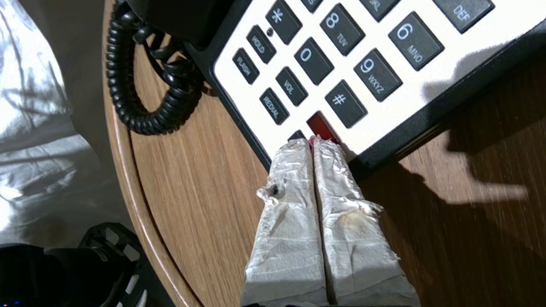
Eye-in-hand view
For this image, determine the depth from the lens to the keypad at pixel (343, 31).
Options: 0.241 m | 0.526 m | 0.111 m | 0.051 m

0.111 m

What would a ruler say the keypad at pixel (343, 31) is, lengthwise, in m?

0.015 m

